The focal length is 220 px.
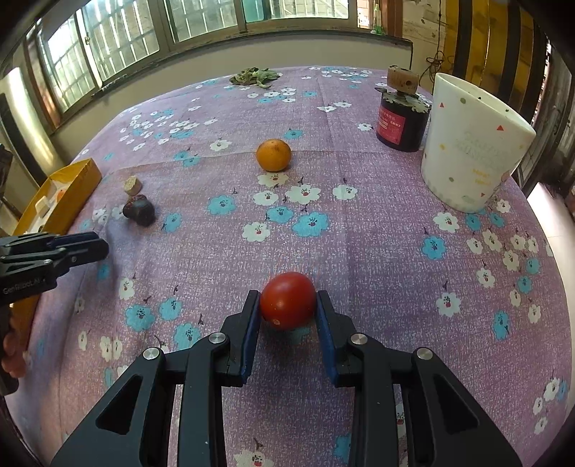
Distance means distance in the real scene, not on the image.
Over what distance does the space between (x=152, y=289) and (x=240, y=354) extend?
0.352ft

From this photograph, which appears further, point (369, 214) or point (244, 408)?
point (369, 214)

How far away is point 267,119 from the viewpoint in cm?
26.8

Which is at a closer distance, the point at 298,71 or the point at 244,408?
the point at 244,408

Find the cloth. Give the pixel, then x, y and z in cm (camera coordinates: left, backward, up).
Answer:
[359,252], at (-5.0, -14.3, -0.8)

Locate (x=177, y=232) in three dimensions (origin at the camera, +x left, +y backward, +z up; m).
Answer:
(0.089, -0.168, 0.006)

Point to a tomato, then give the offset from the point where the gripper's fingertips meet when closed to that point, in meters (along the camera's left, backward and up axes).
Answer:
[288,300], offset (0.000, 0.028, 0.008)

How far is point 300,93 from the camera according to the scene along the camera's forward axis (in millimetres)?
322

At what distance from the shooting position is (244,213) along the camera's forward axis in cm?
17.3

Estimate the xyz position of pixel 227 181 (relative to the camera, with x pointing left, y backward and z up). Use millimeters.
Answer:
(54, -197, 54)

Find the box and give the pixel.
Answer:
(68,190)

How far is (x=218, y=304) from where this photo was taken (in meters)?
0.132

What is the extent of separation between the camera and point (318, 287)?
133mm

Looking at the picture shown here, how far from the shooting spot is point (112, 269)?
0.506ft

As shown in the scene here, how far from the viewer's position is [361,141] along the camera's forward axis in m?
0.219

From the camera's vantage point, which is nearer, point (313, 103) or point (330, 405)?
point (330, 405)

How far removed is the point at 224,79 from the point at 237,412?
24.67 inches

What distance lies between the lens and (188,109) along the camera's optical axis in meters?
0.346

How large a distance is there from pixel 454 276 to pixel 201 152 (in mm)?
279

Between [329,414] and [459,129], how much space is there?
0.200 metres
